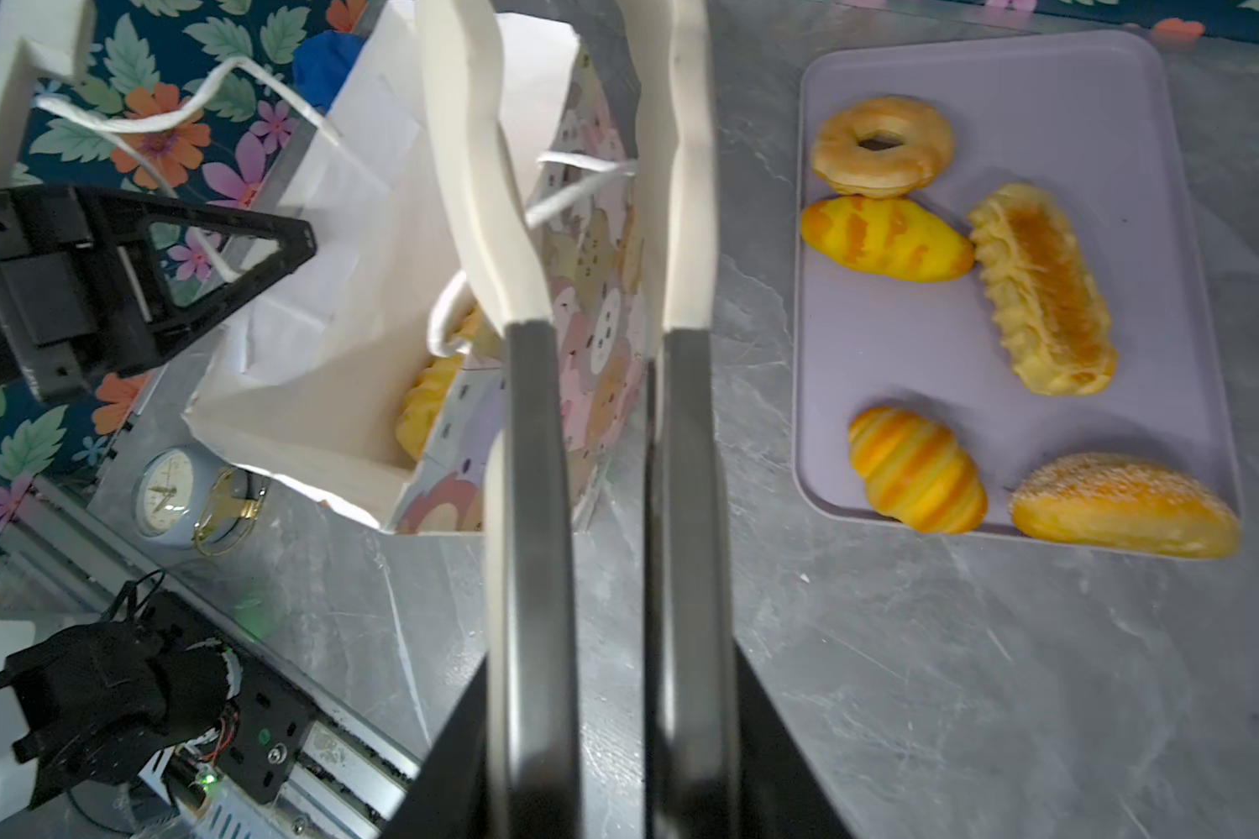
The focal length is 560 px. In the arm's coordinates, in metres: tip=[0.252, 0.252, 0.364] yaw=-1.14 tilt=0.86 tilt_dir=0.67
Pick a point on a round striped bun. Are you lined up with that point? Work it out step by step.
Round striped bun: at (923, 486)
Where the gripper would land if lowered straight down: (605, 660)
Error right in the picture ≈ 0.126 m
Error up in the picture ≈ 0.058 m
Picture right, in the arm's axes = (cos(yaw), sin(yaw)) = (cos(-1.14), sin(-1.14)) = (0.418, -0.909)
Picture up, in the arm's axes = (-sin(yaw), cos(yaw)) = (0.909, 0.418)
Move = error right · picture right + error up · picture up = 0.126 · (0.418, -0.909) + 0.058 · (0.909, 0.418) = (0.105, -0.090) m
Goal = tip + move = (0.252, 0.252) + (0.105, -0.090) = (0.357, 0.162) m
Distance to move = √(0.105² + (-0.090)²) = 0.138 m
Lined up (within 0.02 m)? 0.138 ≥ 0.02, so no
